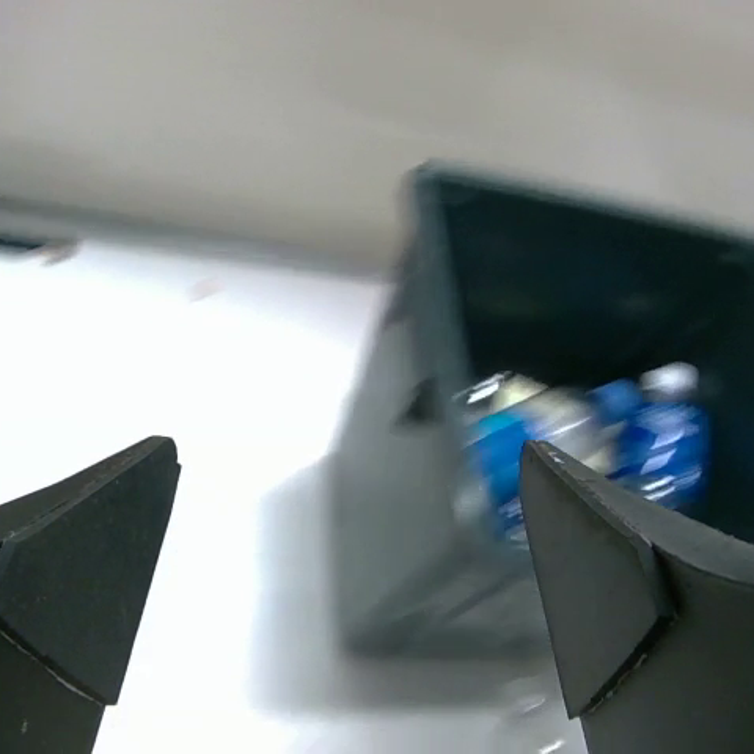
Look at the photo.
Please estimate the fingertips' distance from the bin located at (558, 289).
About 404 mm.
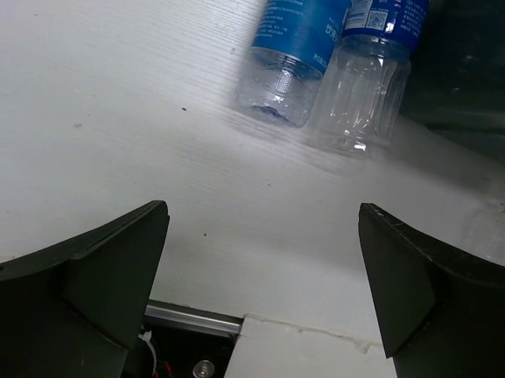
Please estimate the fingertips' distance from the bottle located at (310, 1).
About 169 mm.
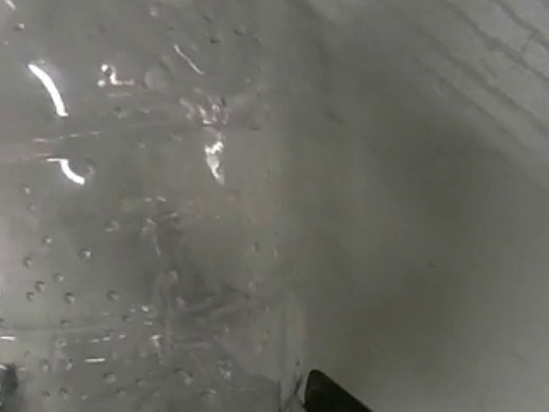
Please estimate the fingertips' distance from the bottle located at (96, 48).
About 71 mm.
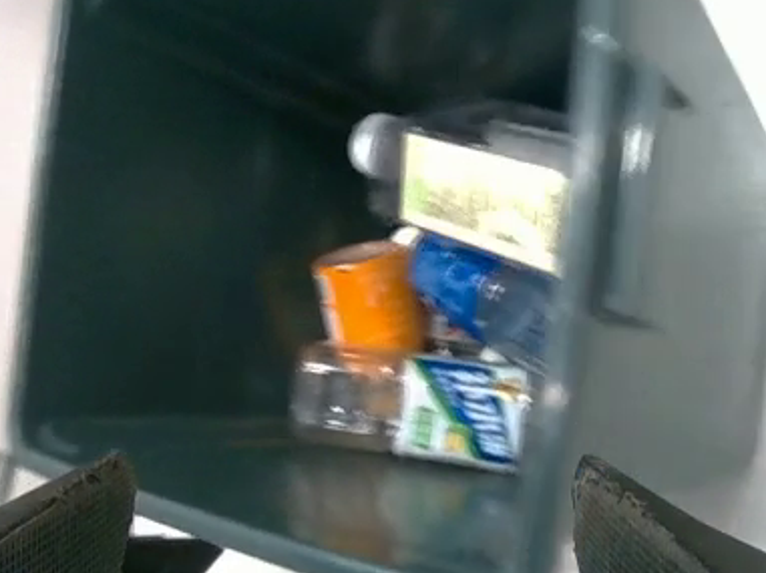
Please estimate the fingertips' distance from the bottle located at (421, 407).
About 308 mm.
